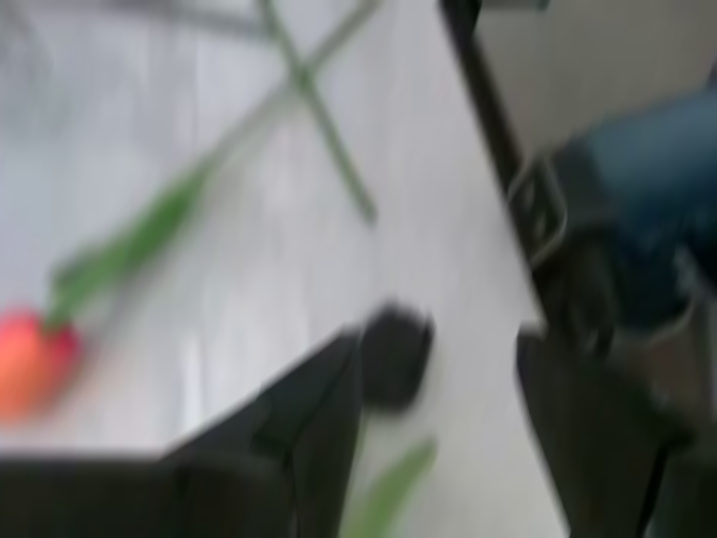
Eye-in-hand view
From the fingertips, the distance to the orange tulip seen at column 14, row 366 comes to 7.1 inches.
